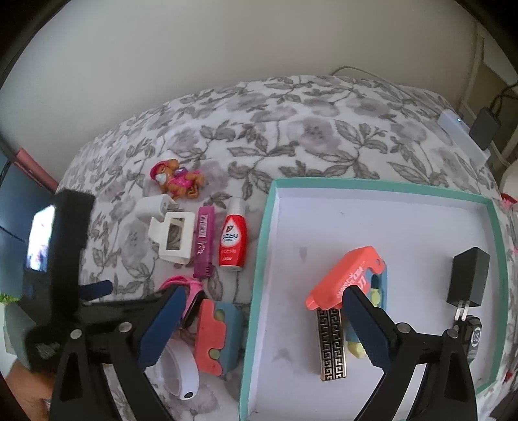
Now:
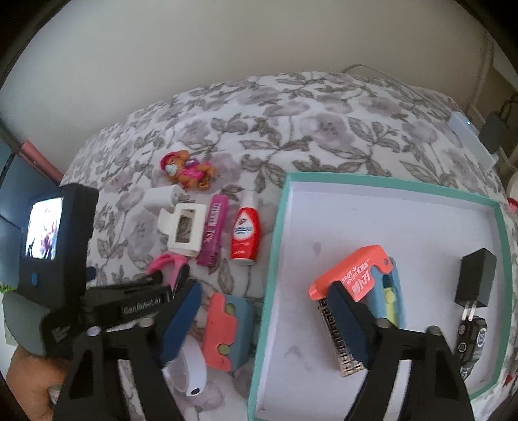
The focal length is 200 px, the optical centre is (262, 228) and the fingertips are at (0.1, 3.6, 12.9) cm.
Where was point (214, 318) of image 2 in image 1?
[204, 323]
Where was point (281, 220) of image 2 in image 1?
[267, 226]
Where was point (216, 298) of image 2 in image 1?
[206, 304]
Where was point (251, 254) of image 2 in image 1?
[238, 260]
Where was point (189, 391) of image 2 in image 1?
[183, 394]
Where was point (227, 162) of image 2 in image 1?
[215, 169]
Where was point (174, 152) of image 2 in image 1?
[163, 161]
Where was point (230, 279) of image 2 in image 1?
[220, 285]
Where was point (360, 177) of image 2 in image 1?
[346, 181]
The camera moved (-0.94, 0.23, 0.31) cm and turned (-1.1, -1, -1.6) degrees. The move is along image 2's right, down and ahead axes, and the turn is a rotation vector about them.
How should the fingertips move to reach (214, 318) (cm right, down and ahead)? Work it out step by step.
Match in image 1: (204, 323)
Lens distortion: too large to triangulate
Depth ≈ 15.7 cm
Right of the camera ≈ -4.2 cm
Down from the camera ≈ 7.8 cm
From the fingertips = (right, down, depth) - fingertips = (-4.2, 7.8, 15.7) - (0.1, 3.6, 12.9) = (-4.3, 4.2, 2.8) cm
Would closing now pinch that exact spot? no
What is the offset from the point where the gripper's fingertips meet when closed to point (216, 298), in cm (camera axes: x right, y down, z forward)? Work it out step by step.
Match in image 1: (206, 304)
Lens distortion: small
Without the rotation = (206, 304) rotated by (1.1, 1, 1.6) degrees = (208, 298)
Shift in x = 208 - 216 = -8 px, too small to triangulate
Depth ≈ 16.4 cm
Right of the camera ≈ -4.1 cm
Down from the camera ≈ 6.2 cm
From the fingertips = (right, down, depth) - fingertips = (-4.1, 6.2, 16.4) - (0.1, 3.6, 12.9) = (-4.2, 2.6, 3.5) cm
Would closing now pinch that exact spot? no
